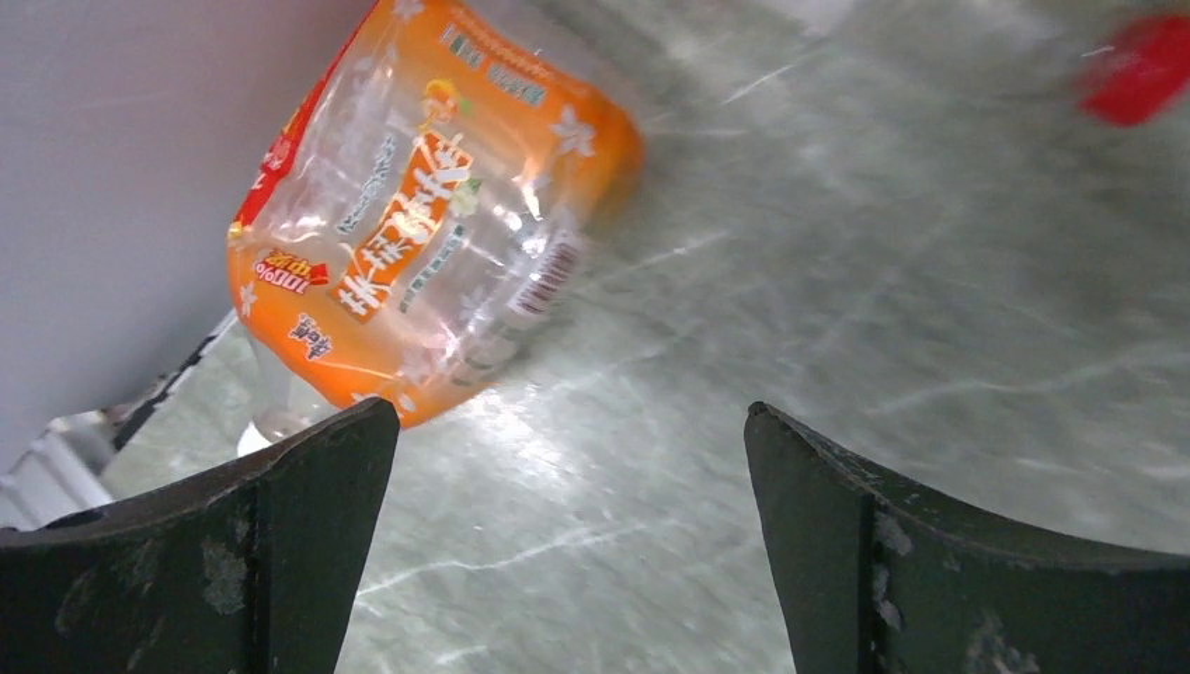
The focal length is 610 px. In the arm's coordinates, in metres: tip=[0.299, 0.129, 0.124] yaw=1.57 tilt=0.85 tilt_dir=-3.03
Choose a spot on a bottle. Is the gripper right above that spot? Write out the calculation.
Bottle: at (456, 155)
Spot straight below the gripper: (614, 369)
Gap right in the picture ≈ -0.046 m
Gap up in the picture ≈ 0.075 m
Picture right, in the arm's axes = (cos(yaw), sin(yaw)) = (cos(1.57), sin(1.57)) = (0.001, 1.000)
Picture up, in the arm's axes = (-sin(yaw), cos(yaw)) = (-1.000, 0.001)
Move = gap right × picture right + gap up × picture up = -0.046 × (0.001, 1.000) + 0.075 × (-1.000, 0.001) = (-0.075, -0.046) m
Target = tip + move = (0.299, 0.129) + (-0.075, -0.046) = (0.224, 0.083) m
Distance to move = √((-0.075)² + (-0.046)²) = 0.088 m
Lined up (within 0.02 m)? 0.088 ≥ 0.02, so no
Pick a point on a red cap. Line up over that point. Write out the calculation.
Red cap: at (1142, 70)
Spot straight below the gripper: (614, 369)
Gap right in the picture ≈ 0.164 m
Gap up in the picture ≈ 0.098 m
Picture right, in the arm's axes = (cos(yaw), sin(yaw)) = (cos(1.57), sin(1.57)) = (0.001, 1.000)
Picture up, in the arm's axes = (-sin(yaw), cos(yaw)) = (-1.000, 0.001)
Move = gap right × picture right + gap up × picture up = 0.164 × (0.001, 1.000) + 0.098 × (-1.000, 0.001) = (-0.098, 0.164) m
Target = tip + move = (0.299, 0.129) + (-0.098, 0.164) = (0.201, 0.293) m
Distance to move = √((-0.098)² + 0.164²) = 0.191 m
Lined up before the move (within 0.02 m)? 0.191 ≥ 0.02, so no
